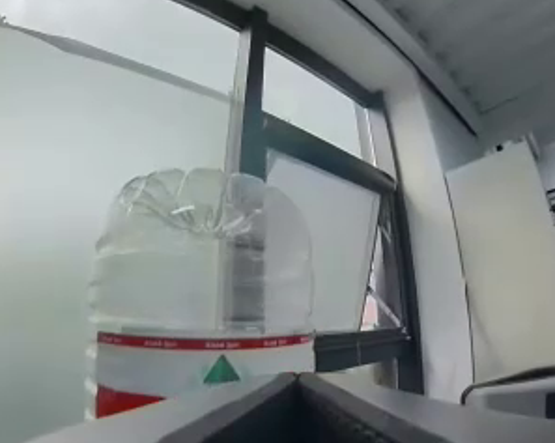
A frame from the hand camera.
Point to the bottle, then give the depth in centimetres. (202, 305), 19.6 cm
